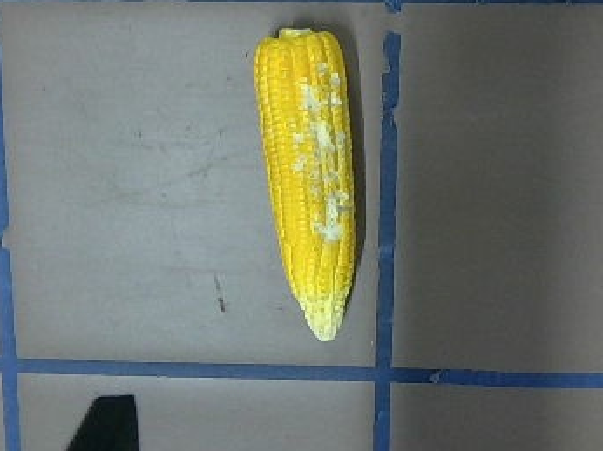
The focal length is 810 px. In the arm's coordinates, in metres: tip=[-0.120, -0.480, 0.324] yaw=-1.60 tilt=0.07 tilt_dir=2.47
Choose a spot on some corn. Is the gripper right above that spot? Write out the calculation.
Corn: at (300, 67)
Where the gripper would land: (359, 126)
Error right in the picture ≈ -0.033 m
Error up in the picture ≈ 0.040 m
Picture right, in the arm's axes = (cos(yaw), sin(yaw)) = (cos(-1.60), sin(-1.60)) = (-0.029, -1.000)
Picture up, in the arm's axes = (-sin(yaw), cos(yaw)) = (1.000, -0.029)
Move = error right · picture right + error up · picture up = -0.033 · (-0.029, -1.000) + 0.040 · (1.000, -0.029) = (0.041, 0.032) m
Target = tip + move = (-0.120, -0.480) + (0.041, 0.032) = (-0.079, -0.448) m
Length of the move = √(0.041² + 0.032²) = 0.052 m
Lined up (within 0.02 m)? 0.052 ≥ 0.02, so no
